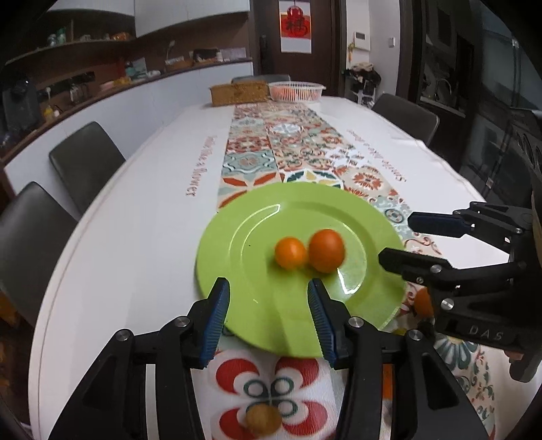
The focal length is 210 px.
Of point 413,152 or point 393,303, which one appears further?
point 413,152

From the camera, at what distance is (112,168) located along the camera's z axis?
757mm

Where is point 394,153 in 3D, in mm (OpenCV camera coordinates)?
(303, -185, 411)

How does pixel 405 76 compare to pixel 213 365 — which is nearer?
pixel 213 365

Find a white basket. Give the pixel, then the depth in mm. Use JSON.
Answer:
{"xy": [297, 91], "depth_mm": 752}

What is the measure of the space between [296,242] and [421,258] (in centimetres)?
11.4

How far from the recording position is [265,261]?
20.9 cm

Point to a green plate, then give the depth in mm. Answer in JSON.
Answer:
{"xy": [257, 304], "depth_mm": 172}

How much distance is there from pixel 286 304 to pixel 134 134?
4.867ft

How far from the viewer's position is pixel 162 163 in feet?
1.33

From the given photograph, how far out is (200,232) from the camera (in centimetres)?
25.1

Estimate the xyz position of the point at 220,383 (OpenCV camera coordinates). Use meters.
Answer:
(-0.038, 0.123, 0.130)

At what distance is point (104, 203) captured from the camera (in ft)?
1.05

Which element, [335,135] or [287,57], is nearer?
[335,135]

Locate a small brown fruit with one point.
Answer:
(262,420)

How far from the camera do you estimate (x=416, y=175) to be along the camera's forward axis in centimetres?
33.9

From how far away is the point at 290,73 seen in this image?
1765mm

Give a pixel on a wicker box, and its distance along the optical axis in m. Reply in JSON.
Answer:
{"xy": [238, 92], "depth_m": 0.756}

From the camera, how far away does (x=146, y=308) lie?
0.580 feet

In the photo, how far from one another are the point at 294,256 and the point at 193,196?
200 millimetres

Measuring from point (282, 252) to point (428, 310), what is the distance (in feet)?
0.50
